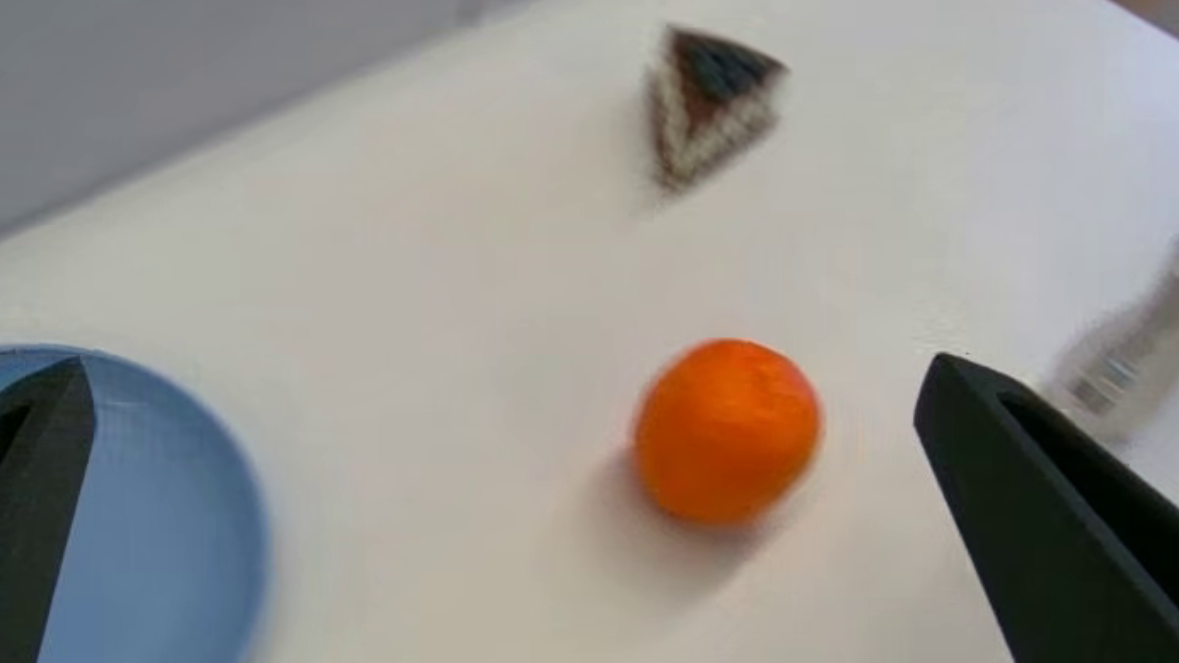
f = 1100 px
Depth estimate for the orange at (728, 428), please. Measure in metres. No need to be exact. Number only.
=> 0.43
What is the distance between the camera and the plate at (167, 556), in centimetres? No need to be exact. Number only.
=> 44
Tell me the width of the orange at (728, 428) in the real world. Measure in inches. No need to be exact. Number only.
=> 3
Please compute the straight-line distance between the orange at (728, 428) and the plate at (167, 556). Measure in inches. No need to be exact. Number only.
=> 9
